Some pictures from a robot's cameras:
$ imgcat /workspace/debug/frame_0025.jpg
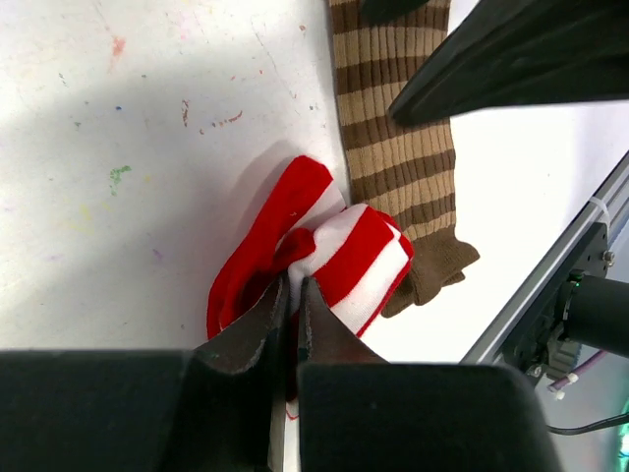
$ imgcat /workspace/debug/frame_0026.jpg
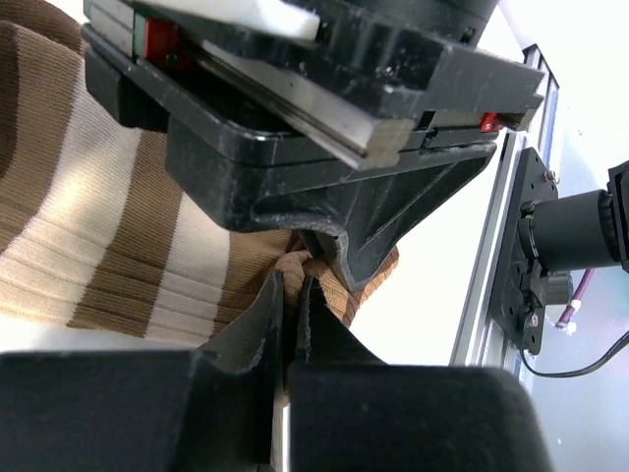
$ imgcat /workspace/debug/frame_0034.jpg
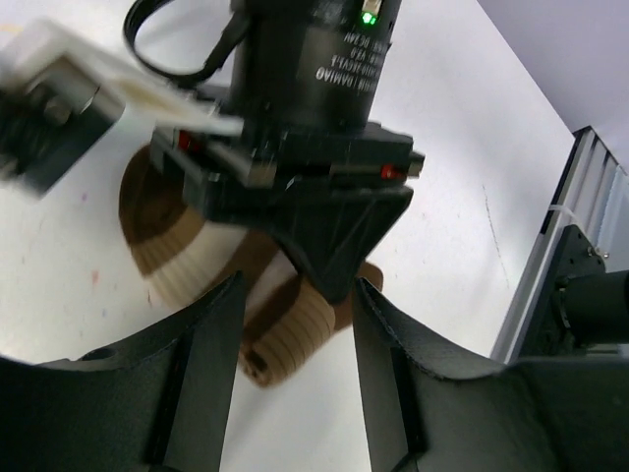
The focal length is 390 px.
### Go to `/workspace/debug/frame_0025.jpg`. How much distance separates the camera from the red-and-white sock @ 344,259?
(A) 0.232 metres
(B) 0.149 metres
B

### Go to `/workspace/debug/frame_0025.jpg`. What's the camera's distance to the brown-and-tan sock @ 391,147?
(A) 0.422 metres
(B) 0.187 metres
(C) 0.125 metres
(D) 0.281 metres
B

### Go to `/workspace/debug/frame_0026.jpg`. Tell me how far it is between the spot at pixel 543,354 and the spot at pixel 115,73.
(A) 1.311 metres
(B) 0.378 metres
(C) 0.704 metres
B

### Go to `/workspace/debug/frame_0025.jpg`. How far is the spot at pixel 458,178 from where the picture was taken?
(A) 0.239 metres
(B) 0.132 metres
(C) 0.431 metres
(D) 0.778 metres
A

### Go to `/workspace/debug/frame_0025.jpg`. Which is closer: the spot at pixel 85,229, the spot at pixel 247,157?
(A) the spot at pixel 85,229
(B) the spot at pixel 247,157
A

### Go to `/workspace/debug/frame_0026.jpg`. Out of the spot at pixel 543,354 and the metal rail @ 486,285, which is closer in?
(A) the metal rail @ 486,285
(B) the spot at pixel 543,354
A

